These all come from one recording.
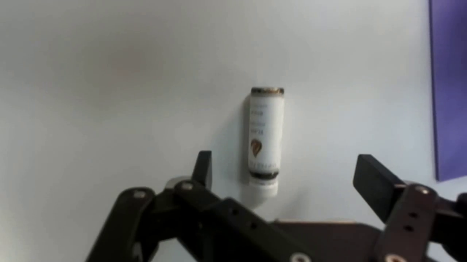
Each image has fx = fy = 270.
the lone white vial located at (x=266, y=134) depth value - 18.2 cm
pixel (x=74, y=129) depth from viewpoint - 19.3 cm
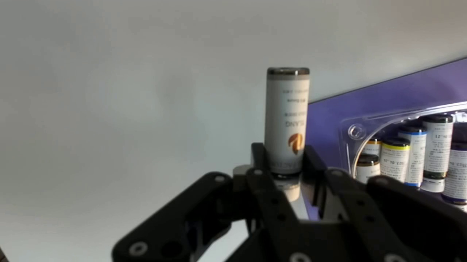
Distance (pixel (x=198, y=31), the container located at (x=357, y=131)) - 18.7 cm
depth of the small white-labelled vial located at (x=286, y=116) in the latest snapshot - 14.5 cm
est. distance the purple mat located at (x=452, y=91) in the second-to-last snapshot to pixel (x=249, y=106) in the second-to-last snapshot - 16.4 cm
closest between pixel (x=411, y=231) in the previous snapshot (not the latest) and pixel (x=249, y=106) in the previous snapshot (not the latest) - pixel (x=411, y=231) in the previous snapshot (not the latest)
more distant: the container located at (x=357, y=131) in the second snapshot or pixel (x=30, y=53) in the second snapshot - pixel (x=30, y=53) in the second snapshot
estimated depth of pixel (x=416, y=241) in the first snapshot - 7.9 cm
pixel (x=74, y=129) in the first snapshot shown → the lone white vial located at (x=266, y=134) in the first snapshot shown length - 13.7 cm
